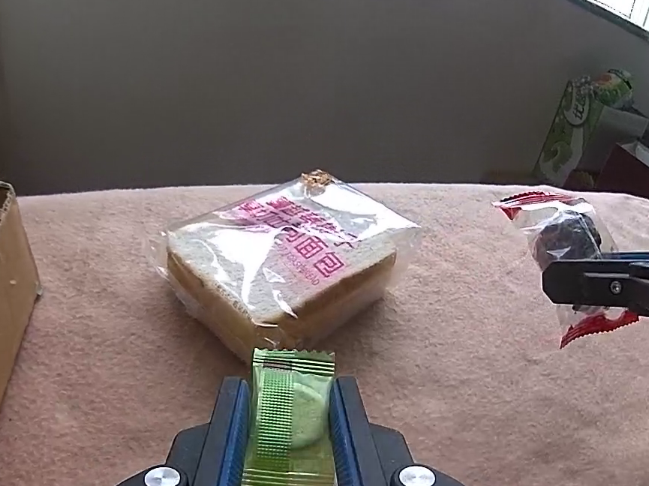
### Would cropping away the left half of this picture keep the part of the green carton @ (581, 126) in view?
Yes.

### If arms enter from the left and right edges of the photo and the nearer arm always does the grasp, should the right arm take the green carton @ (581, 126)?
Yes.

